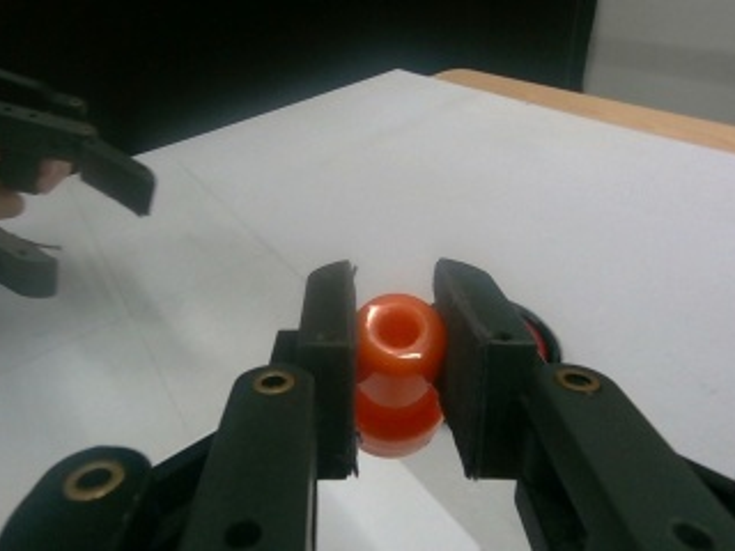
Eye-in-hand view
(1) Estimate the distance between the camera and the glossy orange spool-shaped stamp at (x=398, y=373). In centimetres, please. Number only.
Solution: 9.0
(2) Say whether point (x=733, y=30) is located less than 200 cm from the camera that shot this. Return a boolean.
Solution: true
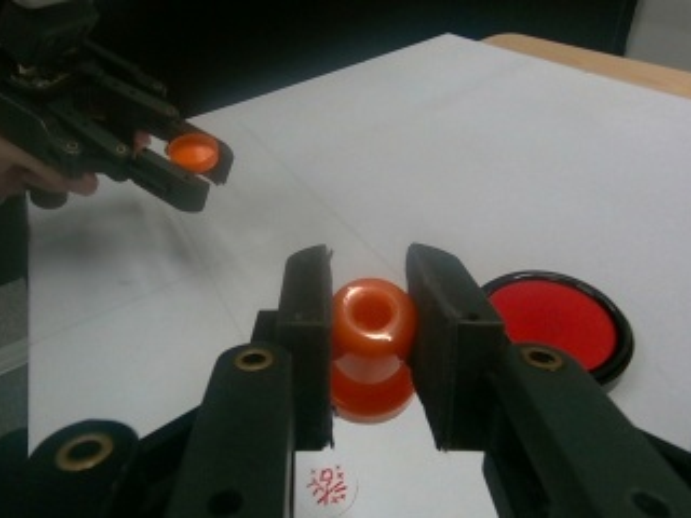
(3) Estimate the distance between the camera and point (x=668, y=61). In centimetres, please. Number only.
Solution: 147.0
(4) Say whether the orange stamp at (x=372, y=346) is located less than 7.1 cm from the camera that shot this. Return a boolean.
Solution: false
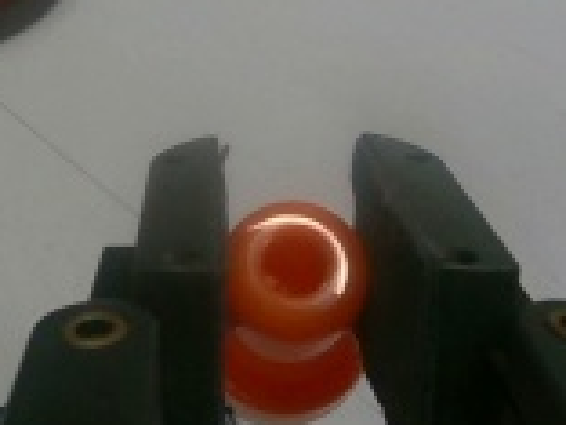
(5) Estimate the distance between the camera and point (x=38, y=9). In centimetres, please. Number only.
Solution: 23.6
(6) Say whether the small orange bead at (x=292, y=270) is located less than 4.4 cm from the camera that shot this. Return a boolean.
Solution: false
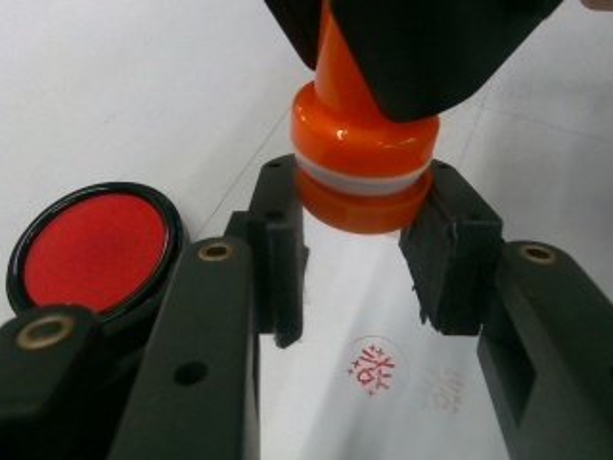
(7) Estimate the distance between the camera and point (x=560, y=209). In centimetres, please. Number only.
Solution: 17.2
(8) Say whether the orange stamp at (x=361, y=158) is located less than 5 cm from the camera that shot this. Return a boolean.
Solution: false
